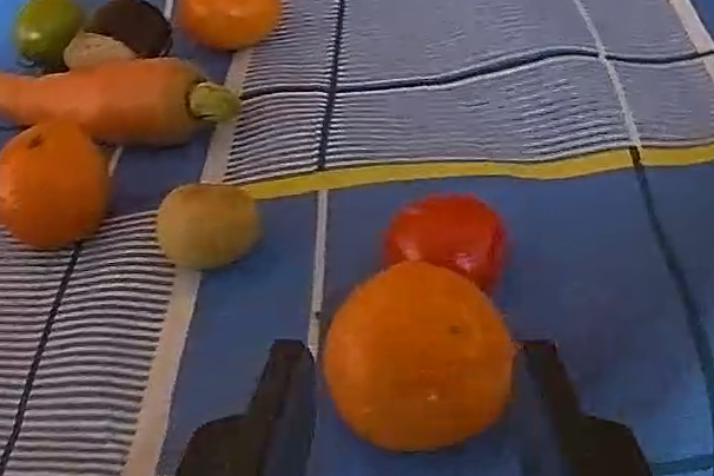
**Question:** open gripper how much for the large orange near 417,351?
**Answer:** About 3.9cm across.

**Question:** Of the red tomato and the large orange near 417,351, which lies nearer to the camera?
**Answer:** That's the large orange.

